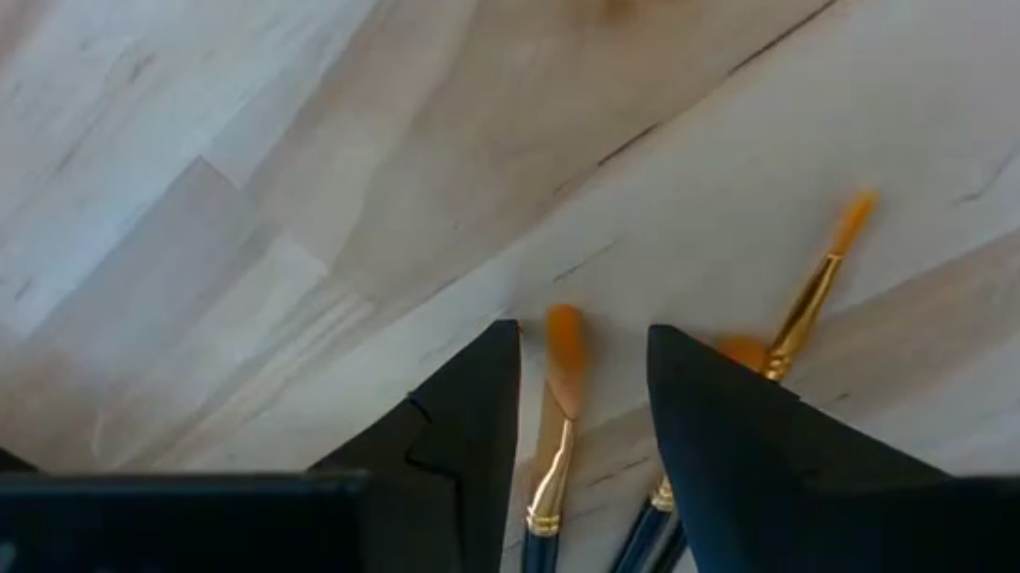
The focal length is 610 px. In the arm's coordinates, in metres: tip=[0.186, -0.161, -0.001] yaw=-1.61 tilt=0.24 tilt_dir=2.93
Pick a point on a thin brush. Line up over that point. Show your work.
Thin brush: pixel (559, 391)
Where the gripper would land: (584, 347)
Error right in the picture ≈ -0.004 m
Error up in the picture ≈ -0.011 m
Picture right, in the arm's axes = (cos(yaw), sin(yaw)) = (cos(-1.61), sin(-1.61)) = (-0.039, -0.999)
Picture up, in the arm's axes = (-sin(yaw), cos(yaw)) = (0.999, -0.039)
Move = error right * picture right + error up * picture up = -0.004 * (-0.039, -0.999) + (-0.011) * (0.999, -0.039) = (-0.011, 0.004) m
New position = tip + move = (0.186, -0.161) + (-0.011, 0.004) = (0.175, -0.157) m
Length of the move = sqrt((-0.011)^2 + 0.004^2) = 0.012 m
Lined up already (within 0.02 m)? 0.012 < 0.02, so yes
